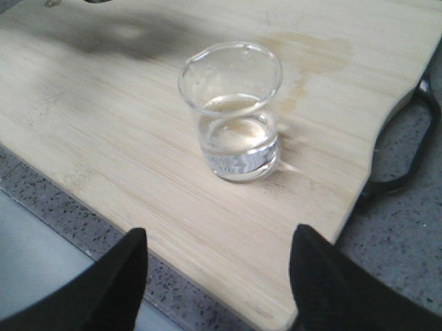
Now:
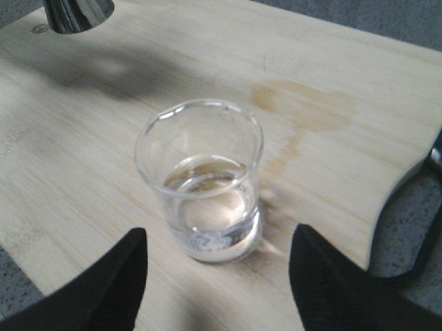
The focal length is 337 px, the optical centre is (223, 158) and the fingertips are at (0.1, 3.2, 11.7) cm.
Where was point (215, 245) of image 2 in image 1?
[243, 166]
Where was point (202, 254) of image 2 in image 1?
[233, 175]
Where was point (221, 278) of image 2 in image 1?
[250, 192]
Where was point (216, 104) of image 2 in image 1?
[238, 46]
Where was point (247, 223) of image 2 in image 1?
[268, 145]
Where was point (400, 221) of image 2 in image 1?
[396, 142]
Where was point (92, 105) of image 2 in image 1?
[116, 67]
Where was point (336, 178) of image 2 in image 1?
[339, 110]
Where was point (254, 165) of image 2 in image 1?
[273, 92]
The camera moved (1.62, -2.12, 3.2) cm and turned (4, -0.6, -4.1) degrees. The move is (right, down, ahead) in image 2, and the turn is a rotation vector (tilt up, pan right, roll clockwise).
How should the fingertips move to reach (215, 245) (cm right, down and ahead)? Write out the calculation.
Same point in image 1: (243, 166)
Lens distortion: small
Without the rotation = (243, 166) rotated by (-4, 0.6, 4.1) degrees = (245, 191)
Parallax in y = 191 − 245 = -54 px
Pixels from centre = 191 − 158 = 33 px
Depth = (focal length × move down − pixels from centre × move ahead) / parallax = (337 × (-2.12) − 33 × 3.2) / (-54) = (-714.44 − 105.6) / (-54) = -820.04 / (-54) = 15.2 cm
Right of the camera = (x − centre x) × depth / focal length = (215 − 223) × 15.2 / 337 = -0.4 cm
Down from the camera = (y − centre y) × depth / focal length = (245 − 158) × 15.2 / 337 = 3.9 cm
From the fingertips = (right, down, depth) − fingertips = (-0.4, 3.9, 15.2) − (0.1, 3.2, 11.7) = (-0.5, 0.7, 3.5) cm
If I closed now, would that point be between the fingertips? no
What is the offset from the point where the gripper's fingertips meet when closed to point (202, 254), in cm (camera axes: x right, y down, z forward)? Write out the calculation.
Same point in image 1: (233, 175)
Lens distortion: small
Without the rotation = (233, 175) rotated by (-4, 0.6, 4.1) degrees = (235, 200)
Parallax in y = 200 − 254 = -54 px
Pixels from centre = 200 − 158 = 42 px
Depth = (focal length × move down − pixels from centre × move ahead) / parallax = (337 × (-2.12) − 42 × 3.2) / (-54) = (-714.44 − 134.4) / (-54) = -848.84 / (-54) = 15.7 cm
Right of the camera = (x − centre x) × depth / focal length = (202 − 223) × 15.7 / 337 = -1.0 cm
Down from the camera = (y − centre y) × depth / focal length = (254 − 158) × 15.7 / 337 = 4.5 cm
From the fingertips = (right, down, depth) − fingertips = (-1.0, 4.5, 15.7) − (0.1, 3.2, 11.7) = (-1.1, 1.3, 4.0) cm
If I closed now, would that point be between the fingertips? no
